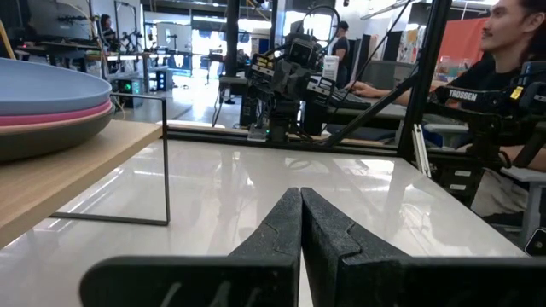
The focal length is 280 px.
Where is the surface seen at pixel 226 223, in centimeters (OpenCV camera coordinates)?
(-7.5, 10.3, 42.5)

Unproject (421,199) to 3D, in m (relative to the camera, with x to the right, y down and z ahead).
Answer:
(0.299, 0.089, 0.561)

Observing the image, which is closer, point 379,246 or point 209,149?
point 379,246

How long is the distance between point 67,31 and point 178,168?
4.523 meters

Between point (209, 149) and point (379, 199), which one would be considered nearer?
point (379, 199)

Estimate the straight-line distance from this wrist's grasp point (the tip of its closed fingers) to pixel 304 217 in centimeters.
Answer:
2.5

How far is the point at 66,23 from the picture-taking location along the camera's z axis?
12.393 ft

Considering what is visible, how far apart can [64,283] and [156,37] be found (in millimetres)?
5012

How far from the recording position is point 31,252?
0.332 metres

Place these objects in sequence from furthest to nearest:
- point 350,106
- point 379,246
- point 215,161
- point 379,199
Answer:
1. point 350,106
2. point 215,161
3. point 379,199
4. point 379,246

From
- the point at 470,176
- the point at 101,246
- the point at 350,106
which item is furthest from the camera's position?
the point at 350,106

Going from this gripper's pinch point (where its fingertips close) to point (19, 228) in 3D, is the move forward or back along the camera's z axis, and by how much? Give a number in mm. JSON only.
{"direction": "forward", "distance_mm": 45}

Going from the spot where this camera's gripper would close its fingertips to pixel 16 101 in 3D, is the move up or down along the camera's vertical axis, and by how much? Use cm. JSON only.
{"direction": "up", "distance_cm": 5.6}

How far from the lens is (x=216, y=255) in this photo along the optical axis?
1.167 ft

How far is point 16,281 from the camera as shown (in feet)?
0.958

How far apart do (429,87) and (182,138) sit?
0.696 m

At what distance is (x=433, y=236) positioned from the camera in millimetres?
441

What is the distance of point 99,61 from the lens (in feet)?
13.741

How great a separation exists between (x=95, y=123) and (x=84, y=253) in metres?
0.191

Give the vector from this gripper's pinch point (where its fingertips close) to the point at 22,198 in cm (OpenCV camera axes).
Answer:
(-16.6, 0.7, 5.9)

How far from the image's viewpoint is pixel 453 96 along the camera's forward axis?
81.3 centimetres

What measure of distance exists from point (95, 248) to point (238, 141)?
48.4 cm

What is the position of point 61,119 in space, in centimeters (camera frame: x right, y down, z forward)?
(-16.4, -2.8, 21.0)

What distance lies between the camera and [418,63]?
2.400 feet

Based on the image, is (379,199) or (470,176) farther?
(470,176)

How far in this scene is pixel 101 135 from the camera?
28.8cm

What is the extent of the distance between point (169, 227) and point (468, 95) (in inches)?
34.09
